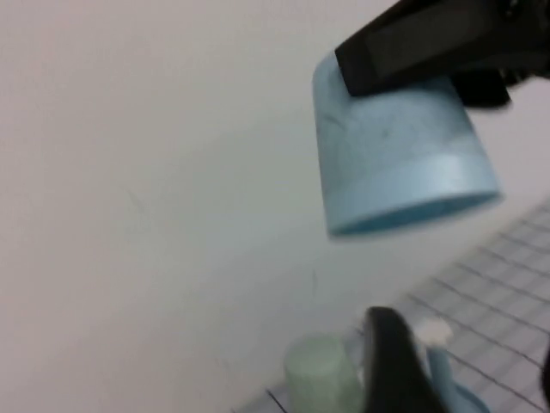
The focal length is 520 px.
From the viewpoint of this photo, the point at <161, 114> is 0.463 m away.
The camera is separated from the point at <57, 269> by 0.472 m.
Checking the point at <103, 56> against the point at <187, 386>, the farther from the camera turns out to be the point at <187, 386>.
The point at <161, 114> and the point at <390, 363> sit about 0.409 m from each other.
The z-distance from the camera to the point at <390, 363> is 0.088 m.
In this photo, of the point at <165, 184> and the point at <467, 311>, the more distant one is the point at <467, 311>.
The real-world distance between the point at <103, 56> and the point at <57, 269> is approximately 0.192 m.
